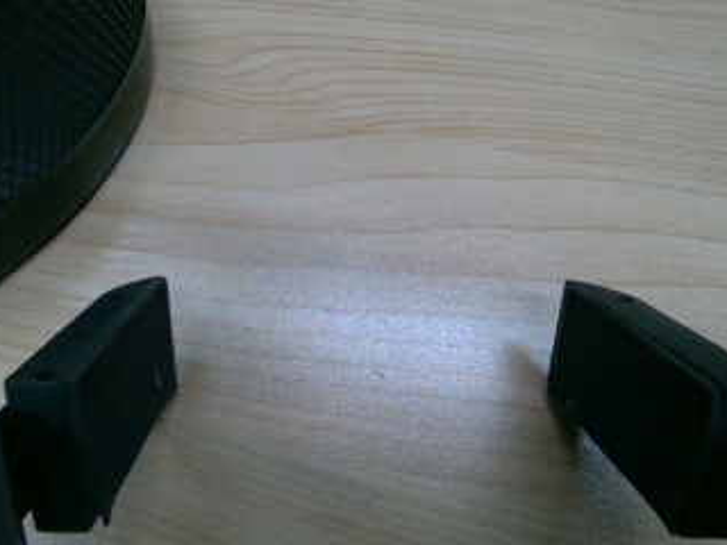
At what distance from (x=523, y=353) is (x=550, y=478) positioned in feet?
0.08

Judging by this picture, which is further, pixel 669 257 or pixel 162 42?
pixel 162 42

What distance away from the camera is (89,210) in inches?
4.58

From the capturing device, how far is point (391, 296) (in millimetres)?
112

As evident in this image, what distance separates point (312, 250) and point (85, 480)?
7.0 cm

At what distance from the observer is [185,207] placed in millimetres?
119

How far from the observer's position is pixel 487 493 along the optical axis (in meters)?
0.09

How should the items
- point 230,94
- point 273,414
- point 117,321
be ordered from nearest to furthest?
point 117,321 → point 273,414 → point 230,94

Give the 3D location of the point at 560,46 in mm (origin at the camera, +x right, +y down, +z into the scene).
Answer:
(61, -71, 160)

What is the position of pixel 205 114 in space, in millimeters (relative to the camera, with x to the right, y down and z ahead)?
(-44, -44, 135)

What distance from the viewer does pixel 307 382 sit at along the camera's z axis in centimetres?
10.1

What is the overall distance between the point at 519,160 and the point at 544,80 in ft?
0.11

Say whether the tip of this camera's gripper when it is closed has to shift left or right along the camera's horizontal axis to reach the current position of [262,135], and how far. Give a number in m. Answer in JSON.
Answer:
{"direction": "left", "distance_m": 0.026}

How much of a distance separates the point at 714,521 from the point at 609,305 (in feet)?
0.10

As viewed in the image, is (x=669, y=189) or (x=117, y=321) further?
(x=669, y=189)

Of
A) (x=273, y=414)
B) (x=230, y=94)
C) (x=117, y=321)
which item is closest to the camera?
(x=117, y=321)

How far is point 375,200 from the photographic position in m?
0.12

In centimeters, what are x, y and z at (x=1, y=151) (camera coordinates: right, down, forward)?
(-7.4, -2.5, 9.3)

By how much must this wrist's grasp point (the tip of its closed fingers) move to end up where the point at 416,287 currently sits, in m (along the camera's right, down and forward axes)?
(0.013, -0.003, 0.001)

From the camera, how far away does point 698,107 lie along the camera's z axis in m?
0.15

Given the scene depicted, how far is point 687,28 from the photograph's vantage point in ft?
0.55

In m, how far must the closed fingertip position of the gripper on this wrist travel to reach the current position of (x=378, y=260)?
0.01

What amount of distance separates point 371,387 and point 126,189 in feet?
0.26

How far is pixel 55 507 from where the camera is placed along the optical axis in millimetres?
58

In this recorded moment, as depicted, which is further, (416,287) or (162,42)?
(162,42)

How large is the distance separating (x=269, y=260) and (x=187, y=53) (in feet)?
0.26

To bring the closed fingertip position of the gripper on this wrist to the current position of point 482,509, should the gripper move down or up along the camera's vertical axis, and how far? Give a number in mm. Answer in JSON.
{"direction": "down", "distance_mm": 37}
